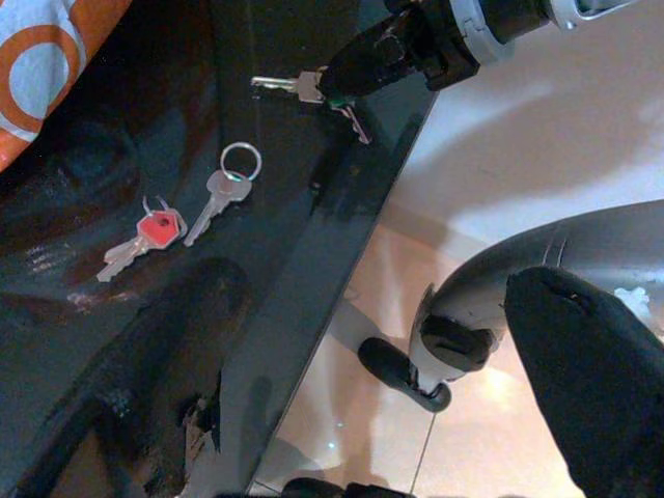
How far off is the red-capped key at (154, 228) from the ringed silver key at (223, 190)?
Approximately 0.04 meters.
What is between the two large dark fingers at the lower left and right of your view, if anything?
Nothing, they are open and empty
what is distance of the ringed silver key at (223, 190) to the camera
Approximately 0.24 meters.
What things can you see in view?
Keys, a dark table, an orange-and-white patterned item, robot arm parts, a tiled floor
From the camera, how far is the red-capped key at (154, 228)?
Approximately 0.23 meters.
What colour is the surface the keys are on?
The surface is black.
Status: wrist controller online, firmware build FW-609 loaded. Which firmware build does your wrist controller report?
FW-609
